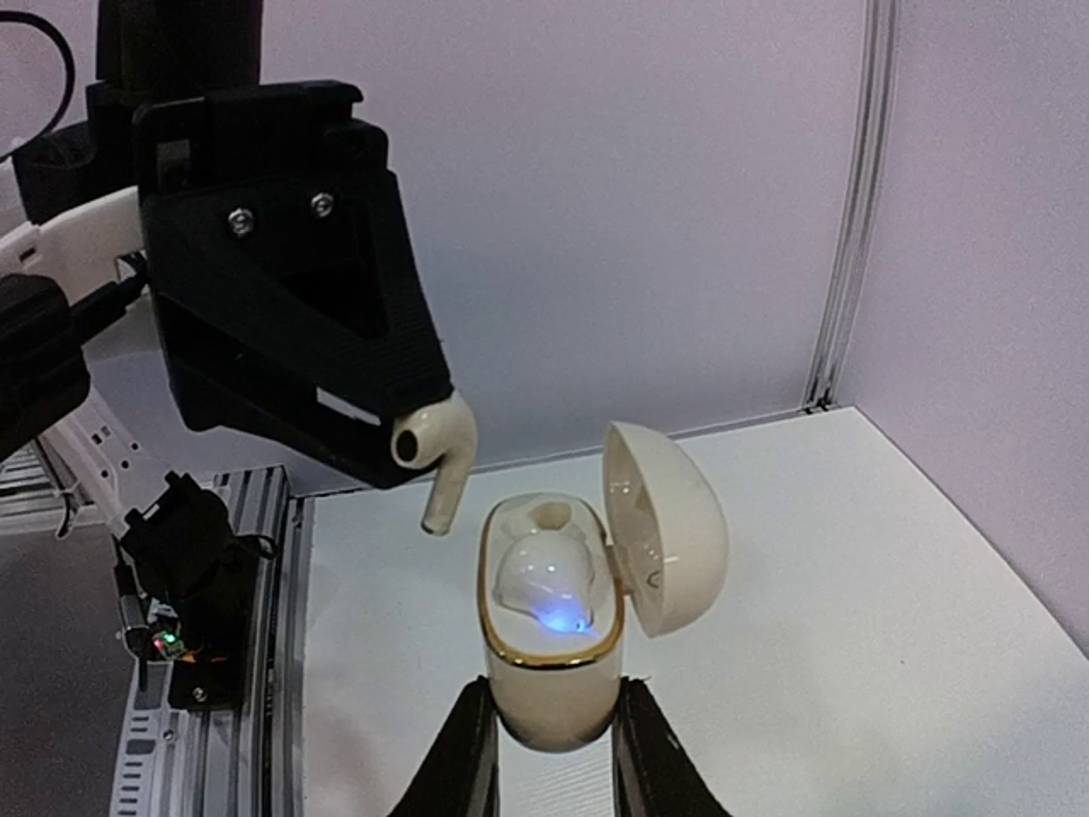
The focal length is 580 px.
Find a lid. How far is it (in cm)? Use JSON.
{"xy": [667, 523], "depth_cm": 7.8}
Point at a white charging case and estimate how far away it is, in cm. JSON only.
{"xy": [664, 557], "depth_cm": 7.6}
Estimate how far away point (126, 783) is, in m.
0.307
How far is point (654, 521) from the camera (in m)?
0.080
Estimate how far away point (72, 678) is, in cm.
37.5
